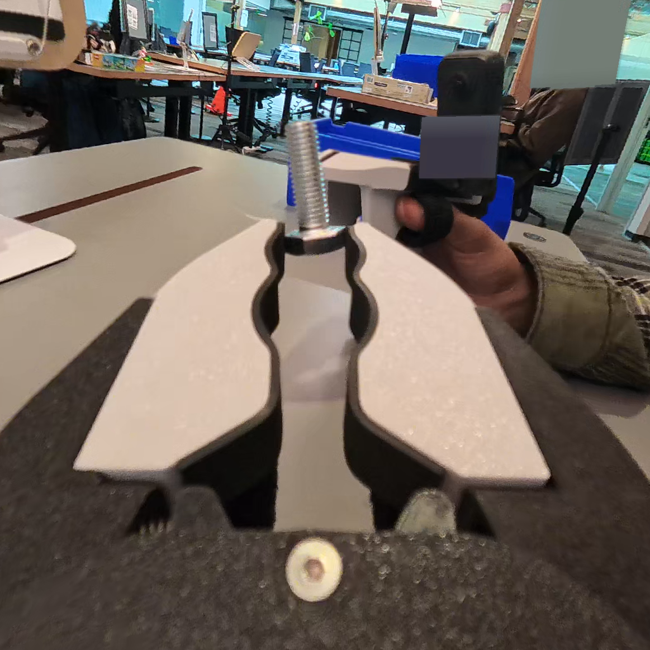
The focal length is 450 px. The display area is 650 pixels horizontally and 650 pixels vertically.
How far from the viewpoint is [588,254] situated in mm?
3283

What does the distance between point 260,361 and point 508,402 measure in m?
0.04

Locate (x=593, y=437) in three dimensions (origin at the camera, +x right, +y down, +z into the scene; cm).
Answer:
(4.1, 1.6, 7.3)

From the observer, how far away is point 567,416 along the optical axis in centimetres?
7.6

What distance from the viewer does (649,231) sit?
149.36 inches

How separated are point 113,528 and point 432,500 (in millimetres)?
41

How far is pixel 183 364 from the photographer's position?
0.08 metres

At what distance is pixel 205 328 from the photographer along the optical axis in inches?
3.43

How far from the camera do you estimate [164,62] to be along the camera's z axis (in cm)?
303.8

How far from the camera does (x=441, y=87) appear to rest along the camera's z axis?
309 millimetres

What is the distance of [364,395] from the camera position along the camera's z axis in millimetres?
77

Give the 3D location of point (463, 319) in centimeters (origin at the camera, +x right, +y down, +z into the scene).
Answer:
(2.8, -0.2, 9.2)

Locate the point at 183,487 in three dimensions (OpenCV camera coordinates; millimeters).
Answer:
(-20, 22, 66)

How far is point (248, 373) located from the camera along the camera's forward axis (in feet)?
0.26
